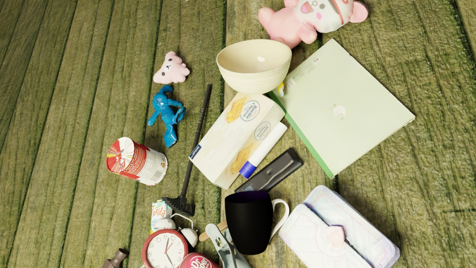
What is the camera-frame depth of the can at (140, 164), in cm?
81.3
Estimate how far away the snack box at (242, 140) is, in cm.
72.9
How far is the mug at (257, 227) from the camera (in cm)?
62.6
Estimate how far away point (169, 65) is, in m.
0.898
